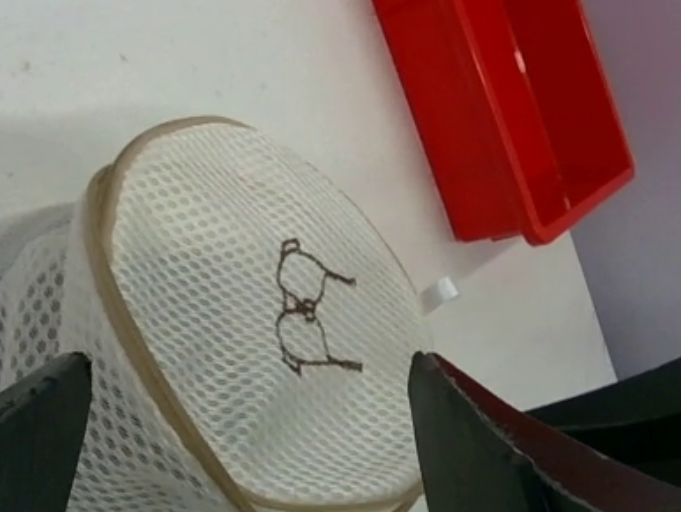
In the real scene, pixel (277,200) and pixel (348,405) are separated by 3.2 inches, point to point.
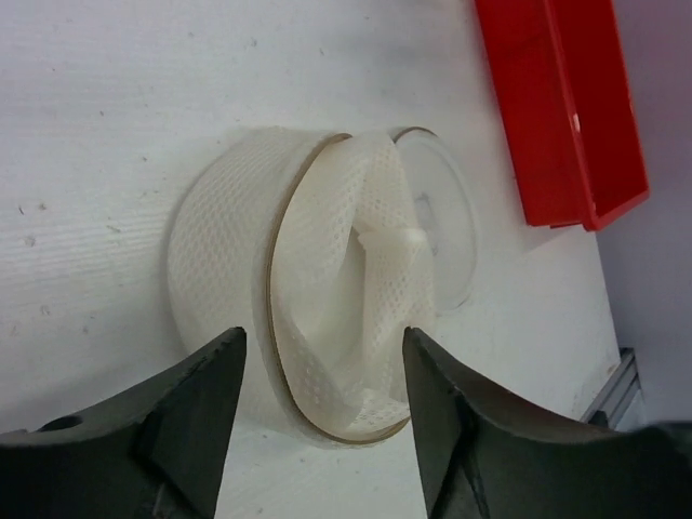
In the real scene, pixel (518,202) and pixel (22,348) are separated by 19.0 inches, point to point.
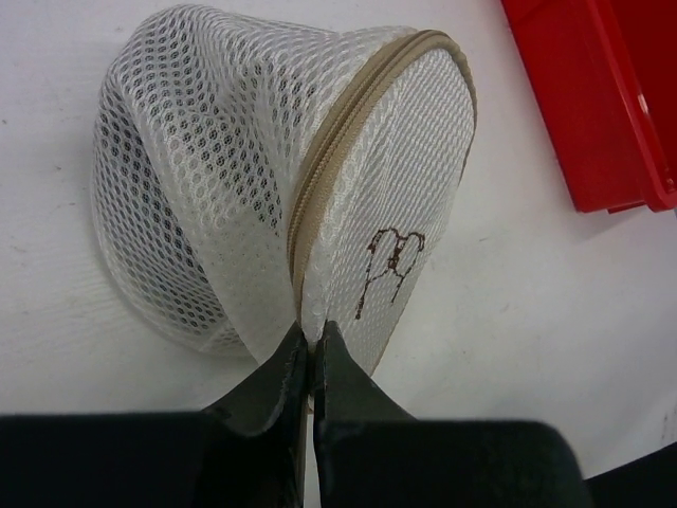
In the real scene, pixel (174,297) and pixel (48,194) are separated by 2.9 inches, point to point.
